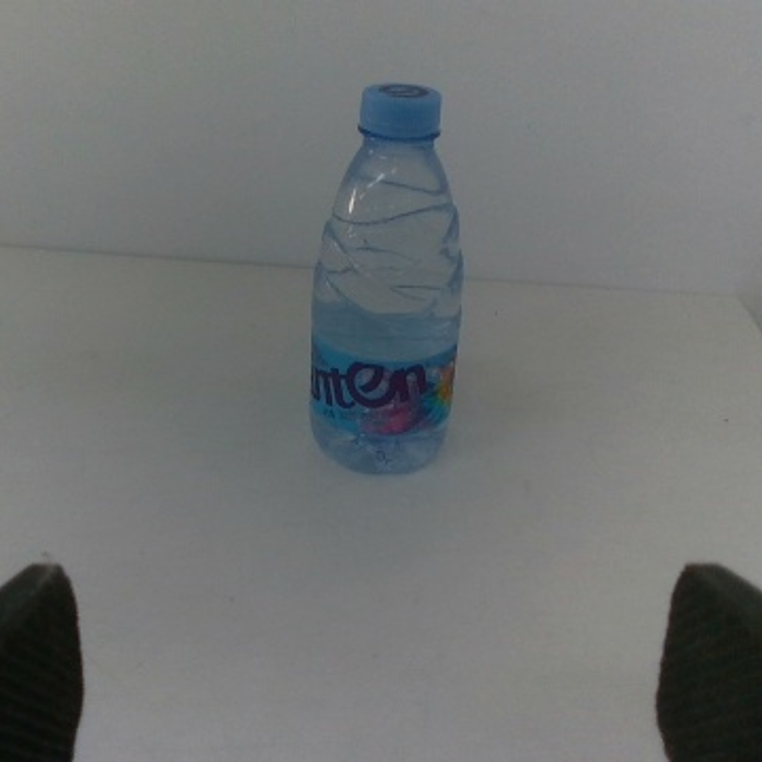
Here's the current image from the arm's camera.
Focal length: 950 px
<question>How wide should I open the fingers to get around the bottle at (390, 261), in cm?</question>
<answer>Somewhere near 6.2 cm.</answer>
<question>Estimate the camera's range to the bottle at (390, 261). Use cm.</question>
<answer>38.9 cm or so.</answer>
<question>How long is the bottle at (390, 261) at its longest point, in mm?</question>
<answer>Somewhere around 167 mm.</answer>
